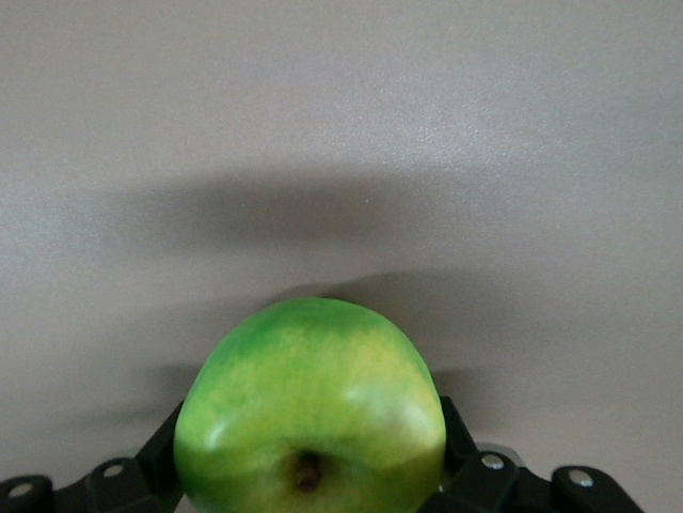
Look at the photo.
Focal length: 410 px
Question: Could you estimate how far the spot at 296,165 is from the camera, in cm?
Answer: about 16.1 cm

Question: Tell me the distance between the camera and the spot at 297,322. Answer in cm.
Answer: about 11.9 cm

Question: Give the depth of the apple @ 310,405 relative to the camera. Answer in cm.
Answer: about 10.6 cm

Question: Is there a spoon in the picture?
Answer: No, there is no spoon in the picture.

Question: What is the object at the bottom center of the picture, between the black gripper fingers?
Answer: A green apple

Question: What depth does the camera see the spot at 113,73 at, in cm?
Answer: about 15.9 cm

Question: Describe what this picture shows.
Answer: A green apple sits between the black fingers of a gripper, against a plain grey surface with soft shadows.

